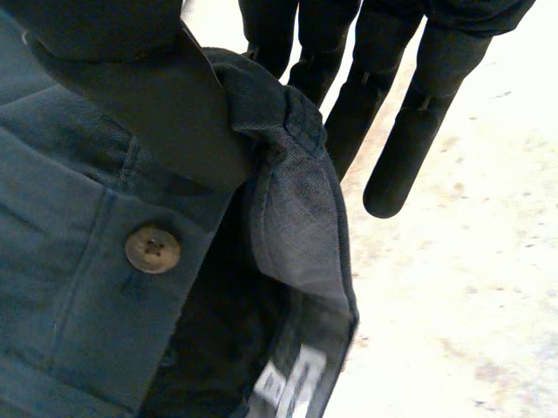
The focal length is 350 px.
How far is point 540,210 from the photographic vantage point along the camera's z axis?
1.788 ft

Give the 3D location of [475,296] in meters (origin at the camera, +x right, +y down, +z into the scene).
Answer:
(0.336, 0.152, 0.573)

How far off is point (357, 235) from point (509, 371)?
0.32 metres

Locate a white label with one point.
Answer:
(301,372)

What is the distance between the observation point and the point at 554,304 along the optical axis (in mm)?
529

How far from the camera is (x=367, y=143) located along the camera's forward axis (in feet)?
2.18

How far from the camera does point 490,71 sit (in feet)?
1.93

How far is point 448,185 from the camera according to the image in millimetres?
602

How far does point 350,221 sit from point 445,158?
20.4 centimetres

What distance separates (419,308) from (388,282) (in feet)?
0.22

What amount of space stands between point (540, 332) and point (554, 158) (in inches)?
10.84

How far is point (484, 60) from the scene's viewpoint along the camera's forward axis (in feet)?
1.94

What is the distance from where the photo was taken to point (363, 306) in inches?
25.53

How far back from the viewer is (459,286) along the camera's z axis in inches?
22.97

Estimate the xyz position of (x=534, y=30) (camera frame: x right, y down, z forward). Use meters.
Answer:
(0.430, -0.293, 0.566)

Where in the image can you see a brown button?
[153,248]
